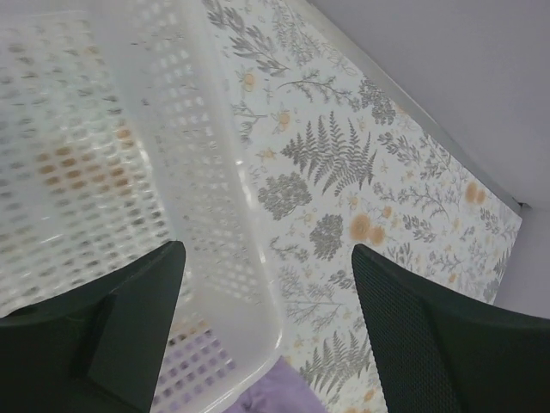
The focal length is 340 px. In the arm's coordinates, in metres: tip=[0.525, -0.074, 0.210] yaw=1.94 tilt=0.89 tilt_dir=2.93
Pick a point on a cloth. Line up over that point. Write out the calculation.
Cloth: pixel (281, 391)
Spot straight below the gripper: (147, 199)
Offset right in the image ~ 0.140 m
Offset up in the image ~ -0.243 m
Image right, in the arm's axes = (cos(yaw), sin(yaw)) = (cos(1.94), sin(1.94)) = (-0.361, 0.933)
Image up, in the arm's axes = (-sin(yaw), cos(yaw)) = (-0.933, -0.361)
Move = offset right * image right + offset up * image up = 0.140 * (-0.361, 0.933) + (-0.243) * (-0.933, -0.361) = (0.176, 0.218) m
New position = tip + move = (0.525, -0.074) + (0.176, 0.218) = (0.701, 0.144) m
Distance to move = sqrt(0.176**2 + 0.218**2) = 0.280 m
Lined up before moving (within 0.02 m)? 0.280 >= 0.02, so no
